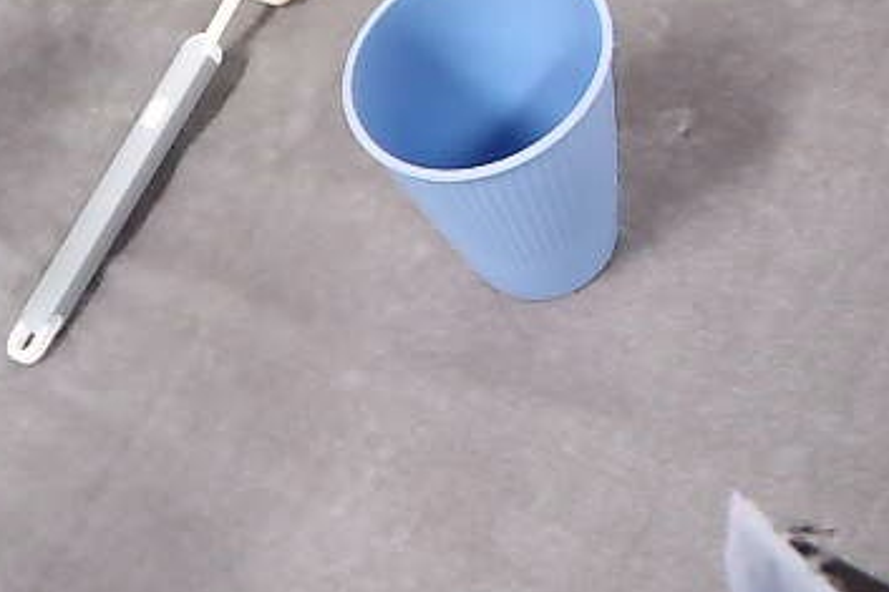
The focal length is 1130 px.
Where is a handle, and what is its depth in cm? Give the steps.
Pixel: (154, 134)
Edge pixels: (16, 362), (208, 39)
Size in pixels = √((208 − 16)² + (362 − 39)²) = 376 px
Real size ≈ 16.4 cm
Distance from the camera = focal length × real size ÷ size in pixels = 1130 × 16.4 ÷ 376 = 49.3 cm
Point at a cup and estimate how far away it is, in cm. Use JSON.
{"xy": [477, 84], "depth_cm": 39.5}
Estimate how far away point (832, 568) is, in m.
0.096
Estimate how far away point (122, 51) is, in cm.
54.8
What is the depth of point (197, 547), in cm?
42.0
